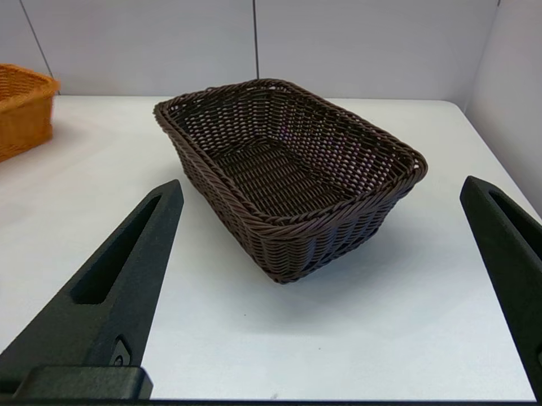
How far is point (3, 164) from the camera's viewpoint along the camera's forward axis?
52.4cm

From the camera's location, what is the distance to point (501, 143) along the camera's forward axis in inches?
21.63

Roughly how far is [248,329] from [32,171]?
1.300 feet

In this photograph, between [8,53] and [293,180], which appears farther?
[8,53]

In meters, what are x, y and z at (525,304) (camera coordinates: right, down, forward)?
(0.061, 0.024, 0.084)

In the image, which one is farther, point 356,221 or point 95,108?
point 95,108

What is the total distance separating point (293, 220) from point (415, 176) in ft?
0.434

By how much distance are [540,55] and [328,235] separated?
0.414 meters

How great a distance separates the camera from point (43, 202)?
1.486 feet

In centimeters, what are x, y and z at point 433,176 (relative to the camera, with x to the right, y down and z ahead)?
(21.5, -3.5, 47.1)

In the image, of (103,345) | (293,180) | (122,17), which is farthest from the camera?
(122,17)

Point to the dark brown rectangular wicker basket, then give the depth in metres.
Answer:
(287, 168), 0.480 metres

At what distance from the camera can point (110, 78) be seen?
0.698 metres

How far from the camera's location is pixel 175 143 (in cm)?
37.0

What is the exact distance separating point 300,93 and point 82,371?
0.456 meters

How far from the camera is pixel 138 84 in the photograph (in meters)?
0.703

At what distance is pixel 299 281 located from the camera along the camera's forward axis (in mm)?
341

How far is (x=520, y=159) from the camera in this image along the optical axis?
0.500 meters
